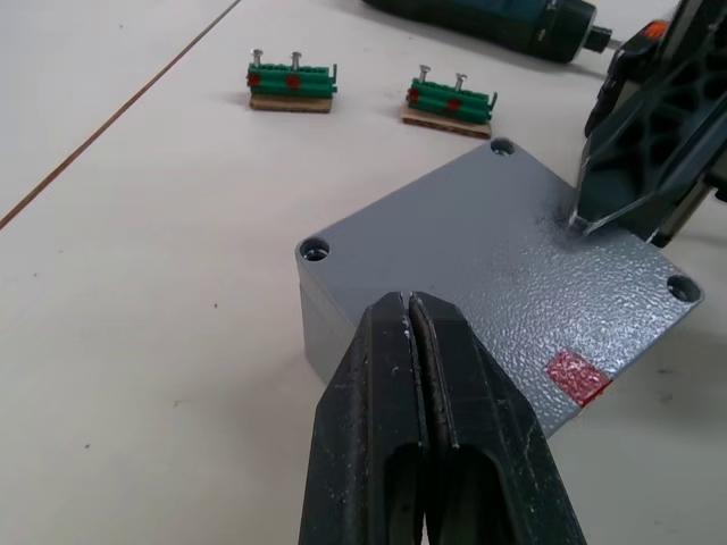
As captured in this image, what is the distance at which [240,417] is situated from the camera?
137mm

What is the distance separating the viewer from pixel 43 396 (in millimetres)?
133

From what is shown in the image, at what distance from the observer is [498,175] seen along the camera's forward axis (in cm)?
13.1

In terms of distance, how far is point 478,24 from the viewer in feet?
0.989

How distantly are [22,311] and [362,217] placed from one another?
12.2 cm

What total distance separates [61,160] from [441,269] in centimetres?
18.1

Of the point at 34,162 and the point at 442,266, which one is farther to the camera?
the point at 34,162

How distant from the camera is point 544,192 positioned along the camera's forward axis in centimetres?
12.6

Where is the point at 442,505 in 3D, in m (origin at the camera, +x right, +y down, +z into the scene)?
(0.011, 0.032, 0.061)

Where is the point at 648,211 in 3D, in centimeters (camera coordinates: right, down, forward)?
(7.6, -1.6, 11.9)

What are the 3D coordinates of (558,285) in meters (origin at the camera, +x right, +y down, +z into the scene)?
(0.048, 0.003, 0.110)

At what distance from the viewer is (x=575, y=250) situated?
116 millimetres

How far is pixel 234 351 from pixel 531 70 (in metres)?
0.267

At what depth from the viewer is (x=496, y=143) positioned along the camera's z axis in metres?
0.140

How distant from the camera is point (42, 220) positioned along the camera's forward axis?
0.175 m

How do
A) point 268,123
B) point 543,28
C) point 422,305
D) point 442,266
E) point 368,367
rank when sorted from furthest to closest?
point 543,28
point 268,123
point 442,266
point 422,305
point 368,367

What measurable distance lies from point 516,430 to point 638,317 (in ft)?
0.211

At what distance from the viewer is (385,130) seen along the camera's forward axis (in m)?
0.238

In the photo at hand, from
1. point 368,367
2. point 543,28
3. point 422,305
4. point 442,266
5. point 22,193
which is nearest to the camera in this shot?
point 368,367

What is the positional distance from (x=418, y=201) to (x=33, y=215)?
15.5 centimetres

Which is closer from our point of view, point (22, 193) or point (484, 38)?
point (22, 193)

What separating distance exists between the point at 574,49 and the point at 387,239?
0.849 feet

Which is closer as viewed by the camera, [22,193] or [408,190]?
[408,190]
